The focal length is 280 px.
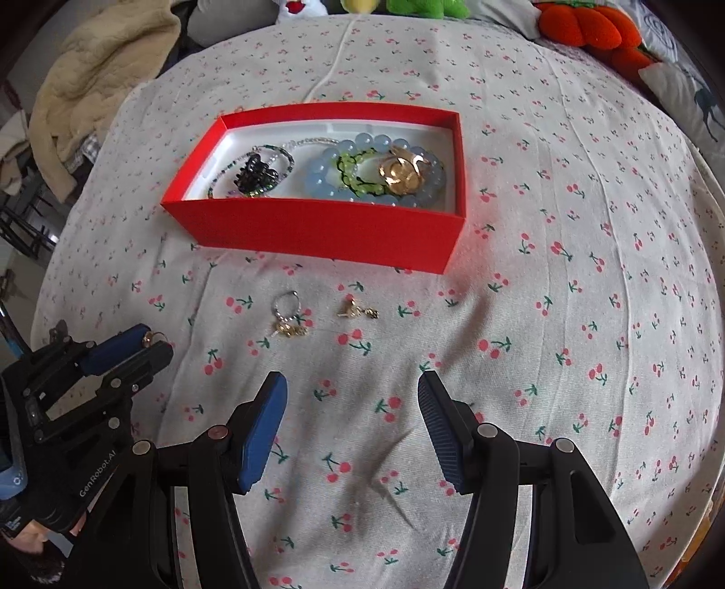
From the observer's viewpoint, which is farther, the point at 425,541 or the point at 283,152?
the point at 283,152

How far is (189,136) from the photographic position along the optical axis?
25.2 cm

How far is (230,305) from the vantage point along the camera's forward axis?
0.17 metres

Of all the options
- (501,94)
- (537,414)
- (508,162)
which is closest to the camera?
(537,414)

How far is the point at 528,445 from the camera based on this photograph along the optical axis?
68mm

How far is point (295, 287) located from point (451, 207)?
10.2 centimetres

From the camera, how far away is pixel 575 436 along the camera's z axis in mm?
111

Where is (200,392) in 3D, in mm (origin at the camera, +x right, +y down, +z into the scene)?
(-97, 54, 151)

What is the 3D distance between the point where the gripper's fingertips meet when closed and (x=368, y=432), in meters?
0.03

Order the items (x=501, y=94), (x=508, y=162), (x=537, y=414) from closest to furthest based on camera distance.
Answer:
(x=537, y=414)
(x=508, y=162)
(x=501, y=94)

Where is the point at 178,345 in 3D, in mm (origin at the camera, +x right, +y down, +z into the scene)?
(-122, 27, 164)

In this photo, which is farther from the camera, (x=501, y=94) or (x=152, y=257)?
(x=501, y=94)

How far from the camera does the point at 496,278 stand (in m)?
0.15

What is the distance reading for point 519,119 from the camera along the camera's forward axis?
199mm

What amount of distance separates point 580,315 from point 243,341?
215 mm

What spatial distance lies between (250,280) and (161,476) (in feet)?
0.45

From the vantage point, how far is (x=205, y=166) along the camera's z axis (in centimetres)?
16.5

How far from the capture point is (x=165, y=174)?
9.08 inches

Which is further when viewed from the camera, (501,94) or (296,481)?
(501,94)

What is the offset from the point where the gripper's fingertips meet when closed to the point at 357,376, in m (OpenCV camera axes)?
(0.000, 0.001, 0.018)

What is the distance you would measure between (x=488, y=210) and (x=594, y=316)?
0.10 meters

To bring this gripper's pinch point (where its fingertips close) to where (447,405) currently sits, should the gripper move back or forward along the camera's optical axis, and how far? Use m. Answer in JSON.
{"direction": "back", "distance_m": 0.042}

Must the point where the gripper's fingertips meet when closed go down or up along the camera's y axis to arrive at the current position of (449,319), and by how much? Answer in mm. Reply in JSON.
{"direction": "up", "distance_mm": 29}

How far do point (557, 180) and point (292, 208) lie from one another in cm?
21.2

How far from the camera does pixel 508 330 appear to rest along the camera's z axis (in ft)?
0.46

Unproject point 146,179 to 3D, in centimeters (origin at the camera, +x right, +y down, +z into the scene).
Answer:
(-24.8, -15.1, 23.7)

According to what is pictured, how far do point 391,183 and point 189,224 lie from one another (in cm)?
13.5
